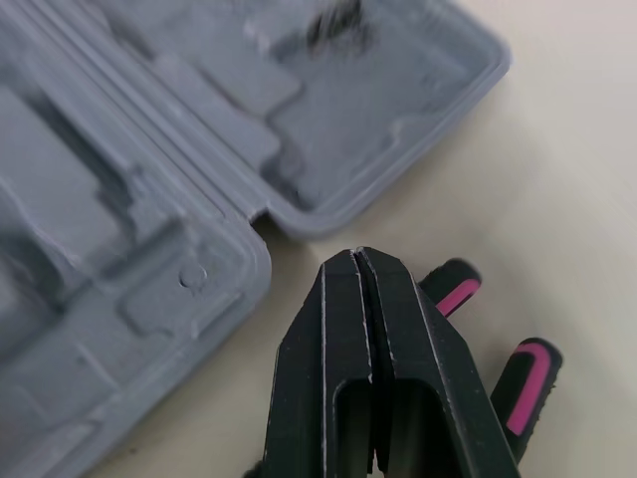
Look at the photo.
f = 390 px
Q1. Please tell me the depth of the spot at pixel column 409, row 102 as seen from the camera.
A1. 16.5 centimetres or so.

Q2. Which has the larger depth value, the spot at pixel column 375, row 67 or the spot at pixel column 165, row 235?
A2. The spot at pixel column 375, row 67 is further away.

Q3. How far off is the spot at pixel column 375, row 67 from the spot at pixel column 165, row 235?
A3. 11.6 centimetres

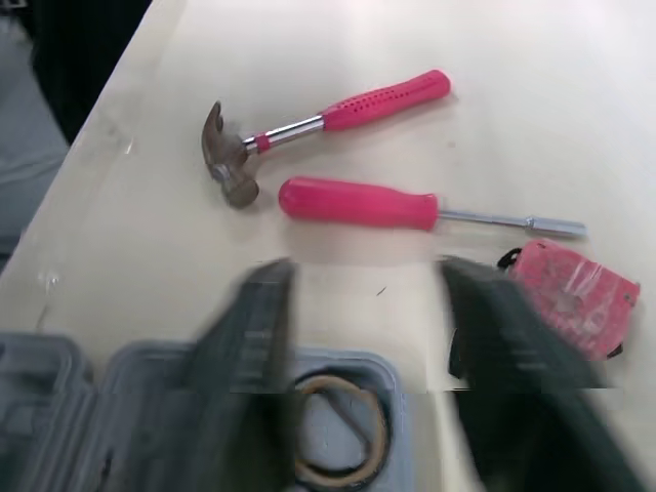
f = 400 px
Q4. Please tell me the depth of the spot at pixel column 432, row 194 as seen from the camera.
A4. 23.8 centimetres or so.

Q5. Which has the larger depth value, the spot at pixel column 532, row 227 or the spot at pixel column 154, row 113?
A5. The spot at pixel column 154, row 113 is further away.

Q6. How far off is the spot at pixel column 18, row 379 from the spot at pixel column 432, row 194?
A6. 21.4 centimetres

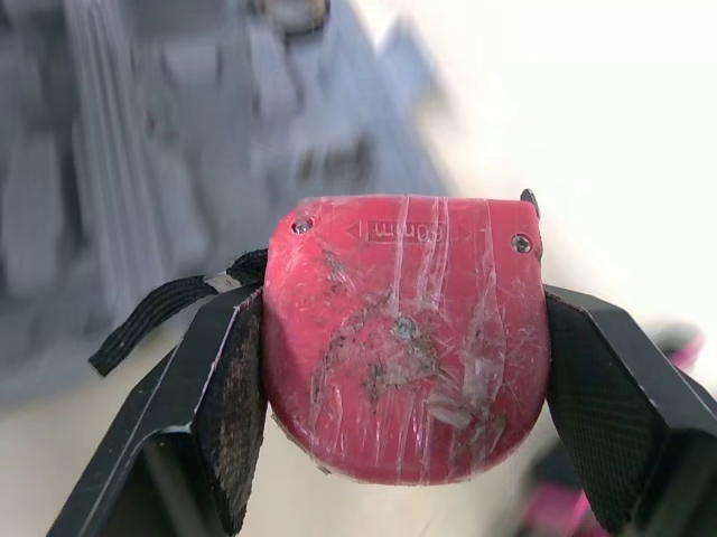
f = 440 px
Q7. Please tell me the depth of the spot at pixel column 394, row 232 as seen from the camera.
A7. 9.0 centimetres or so.

Q8. Which has the larger depth value, the spot at pixel column 86, row 330 or the spot at pixel column 453, row 423?
A8. The spot at pixel column 86, row 330 is further away.

Q9. How far off is the spot at pixel column 394, row 232 from the spot at pixel column 86, row 330?
A9. 12.0 centimetres

